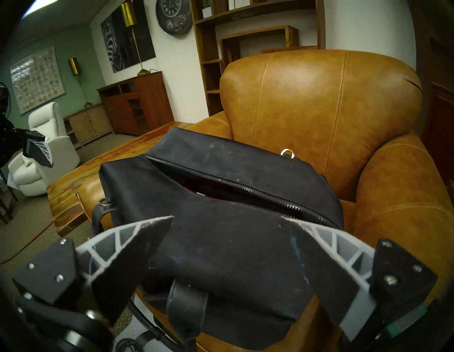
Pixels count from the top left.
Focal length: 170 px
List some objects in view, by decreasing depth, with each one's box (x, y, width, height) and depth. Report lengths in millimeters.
1. brown wooden cabinet: [64, 104, 48, 44], 3072 mm
2. gold table lamp: [68, 57, 25, 51], 2713 mm
3. zebra wall picture: [101, 0, 55, 73], 2586 mm
4. brown wooden cabinet: [98, 72, 76, 63], 2550 mm
5. wooden bookshelf: [191, 0, 134, 116], 1716 mm
6. round wall clock: [156, 0, 36, 35], 1615 mm
7. wooden table: [47, 122, 145, 115], 675 mm
8. brown leather armchair: [188, 50, 266, 301], 482 mm

